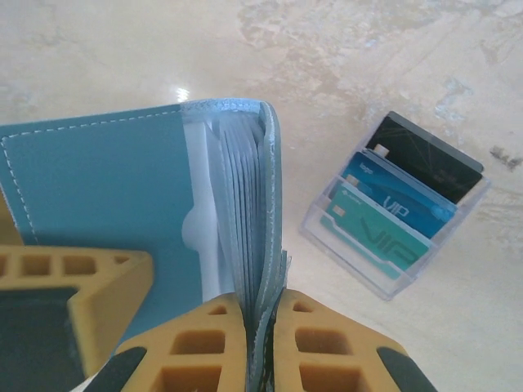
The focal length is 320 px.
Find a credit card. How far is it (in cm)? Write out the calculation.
Position in the image: (447, 171)
Opposite edges: (378, 126), (473, 187)
Apparent span = √((473 − 378)² + (187 − 126)²) = 113 px
Real span ≈ 8.8 cm
Depth = focal length × real span / apparent span = 320 × 8.8 / 113 = 24.9 cm
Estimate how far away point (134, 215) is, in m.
0.12
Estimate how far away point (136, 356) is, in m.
0.06
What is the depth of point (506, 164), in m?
0.32
